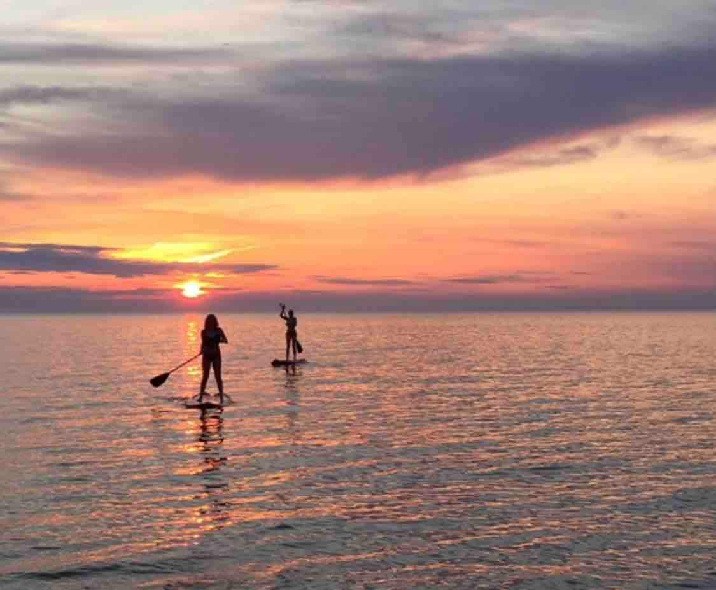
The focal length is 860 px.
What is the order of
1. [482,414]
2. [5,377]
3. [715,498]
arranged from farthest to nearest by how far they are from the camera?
1. [5,377]
2. [482,414]
3. [715,498]

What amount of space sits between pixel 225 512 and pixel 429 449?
8578 millimetres

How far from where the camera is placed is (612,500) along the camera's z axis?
56.9 feet

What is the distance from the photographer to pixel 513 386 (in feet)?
144

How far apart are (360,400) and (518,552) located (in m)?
23.2

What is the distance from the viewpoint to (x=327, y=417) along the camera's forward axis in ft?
101

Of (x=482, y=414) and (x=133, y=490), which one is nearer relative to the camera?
(x=133, y=490)

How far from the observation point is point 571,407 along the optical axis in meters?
34.4

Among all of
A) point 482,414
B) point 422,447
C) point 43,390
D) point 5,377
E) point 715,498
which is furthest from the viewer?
point 5,377

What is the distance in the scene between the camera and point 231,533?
1499cm

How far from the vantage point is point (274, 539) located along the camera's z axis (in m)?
14.6

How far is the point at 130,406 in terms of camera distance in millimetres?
34875

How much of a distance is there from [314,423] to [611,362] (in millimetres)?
42110

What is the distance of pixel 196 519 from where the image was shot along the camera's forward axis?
15852 millimetres

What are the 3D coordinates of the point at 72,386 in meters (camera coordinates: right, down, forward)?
(-14.82, 4.75, 44.59)

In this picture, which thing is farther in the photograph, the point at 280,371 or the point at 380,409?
the point at 280,371

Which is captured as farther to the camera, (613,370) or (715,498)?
(613,370)

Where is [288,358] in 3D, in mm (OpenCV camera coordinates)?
(-5082, 4615, 62969)

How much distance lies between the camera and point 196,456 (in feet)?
73.6

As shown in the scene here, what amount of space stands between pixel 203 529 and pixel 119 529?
1497 mm

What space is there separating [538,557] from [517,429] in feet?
46.2

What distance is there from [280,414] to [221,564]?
18336mm

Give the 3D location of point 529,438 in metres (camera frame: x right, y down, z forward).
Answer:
(5.12, 4.29, 25.62)
